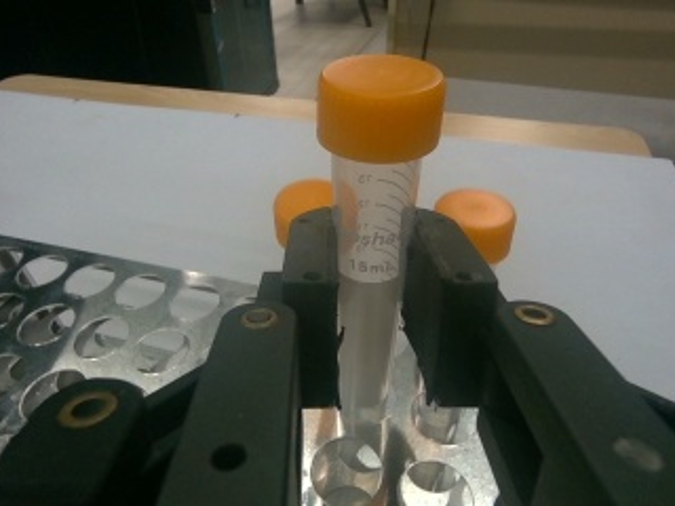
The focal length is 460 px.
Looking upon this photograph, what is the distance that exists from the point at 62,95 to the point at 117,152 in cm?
23.5

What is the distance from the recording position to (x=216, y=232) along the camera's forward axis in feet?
1.056

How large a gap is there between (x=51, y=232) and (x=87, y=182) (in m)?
0.069

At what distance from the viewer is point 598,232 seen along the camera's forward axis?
1.032 ft

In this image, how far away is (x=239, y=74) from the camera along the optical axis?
176.9 cm

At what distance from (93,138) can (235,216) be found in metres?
0.206

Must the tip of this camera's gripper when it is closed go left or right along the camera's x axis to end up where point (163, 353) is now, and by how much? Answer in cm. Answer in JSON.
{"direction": "left", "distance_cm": 6.6}

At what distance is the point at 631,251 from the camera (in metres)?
0.299

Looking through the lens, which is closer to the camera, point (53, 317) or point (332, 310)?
point (332, 310)

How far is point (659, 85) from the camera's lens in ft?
4.278

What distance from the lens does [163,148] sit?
0.420 metres

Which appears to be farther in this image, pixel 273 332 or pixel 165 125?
pixel 165 125

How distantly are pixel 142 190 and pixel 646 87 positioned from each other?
4.870 ft

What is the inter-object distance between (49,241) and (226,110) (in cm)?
27.3

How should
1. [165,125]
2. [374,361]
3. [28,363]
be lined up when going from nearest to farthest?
[374,361] → [28,363] → [165,125]

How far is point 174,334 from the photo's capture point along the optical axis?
0.158 meters

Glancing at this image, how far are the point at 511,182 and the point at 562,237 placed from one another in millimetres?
73

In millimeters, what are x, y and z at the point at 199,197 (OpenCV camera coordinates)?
(-107, -44, 356)

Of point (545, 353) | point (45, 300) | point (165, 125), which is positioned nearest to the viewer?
point (545, 353)

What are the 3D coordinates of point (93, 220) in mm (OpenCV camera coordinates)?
(-179, -24, 335)

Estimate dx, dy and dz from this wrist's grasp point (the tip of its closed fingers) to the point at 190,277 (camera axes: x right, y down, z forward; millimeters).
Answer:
(-66, 1, 68)

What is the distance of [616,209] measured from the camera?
335mm

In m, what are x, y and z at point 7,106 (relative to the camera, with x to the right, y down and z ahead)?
(-0.363, -0.161, 0.499)

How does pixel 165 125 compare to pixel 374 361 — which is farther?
pixel 165 125

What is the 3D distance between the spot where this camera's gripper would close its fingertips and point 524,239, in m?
0.232

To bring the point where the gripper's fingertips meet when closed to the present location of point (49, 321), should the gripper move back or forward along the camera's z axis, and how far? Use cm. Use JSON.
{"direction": "forward", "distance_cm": 5.1}

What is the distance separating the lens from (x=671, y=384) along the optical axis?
22.3 cm
